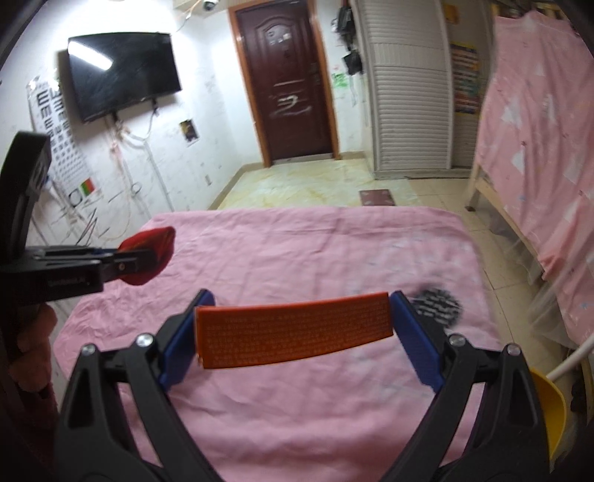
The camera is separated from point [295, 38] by 1770 mm.
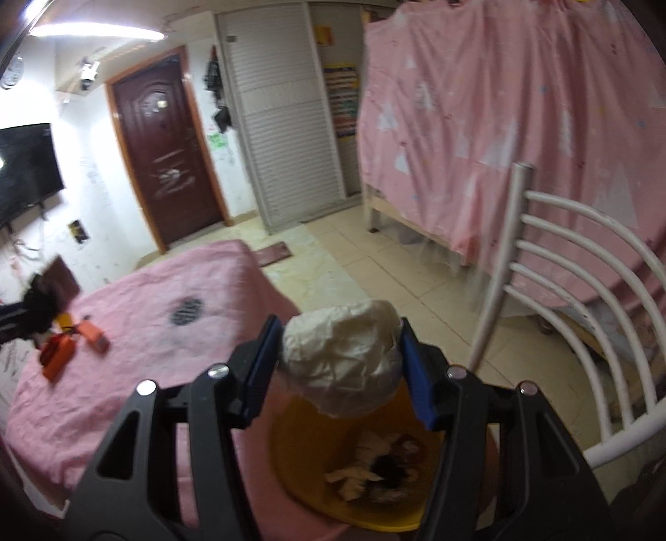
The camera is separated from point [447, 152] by 1049 mm.
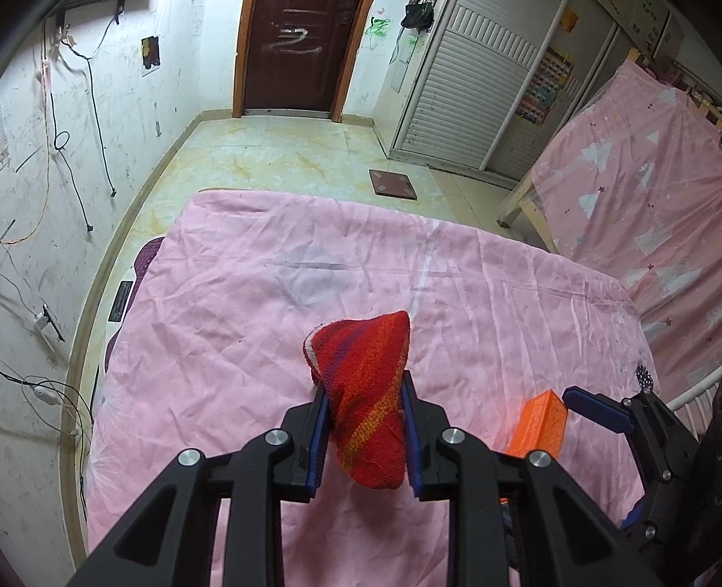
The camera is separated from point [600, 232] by 1043 mm.
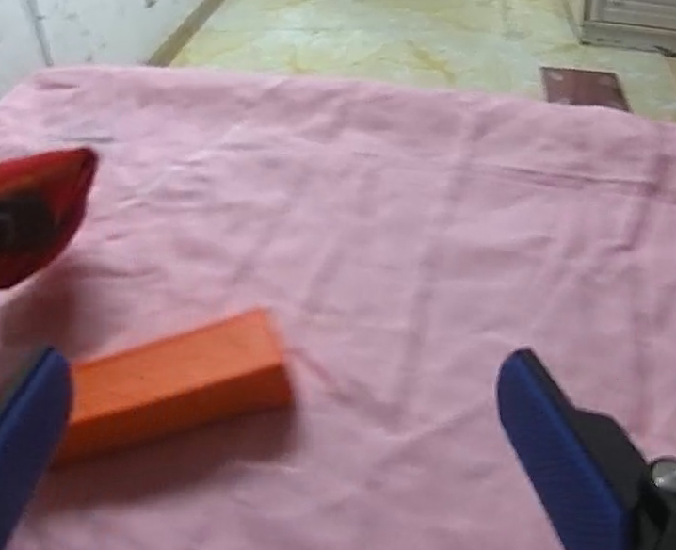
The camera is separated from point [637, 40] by 1714 mm.
